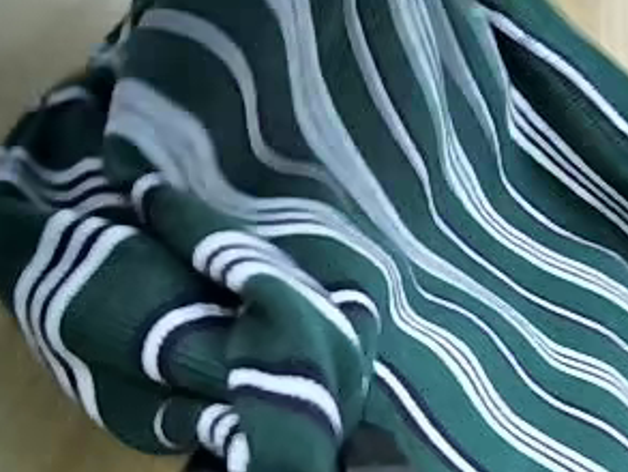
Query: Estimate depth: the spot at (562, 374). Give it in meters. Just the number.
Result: 0.164
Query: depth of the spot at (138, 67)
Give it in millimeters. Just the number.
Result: 117
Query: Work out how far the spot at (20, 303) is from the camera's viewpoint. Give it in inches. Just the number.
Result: 3.9
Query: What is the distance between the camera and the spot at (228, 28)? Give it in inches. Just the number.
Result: 4.8
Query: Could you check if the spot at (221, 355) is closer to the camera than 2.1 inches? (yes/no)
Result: no
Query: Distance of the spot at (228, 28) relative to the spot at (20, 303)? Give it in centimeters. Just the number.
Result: 6.0
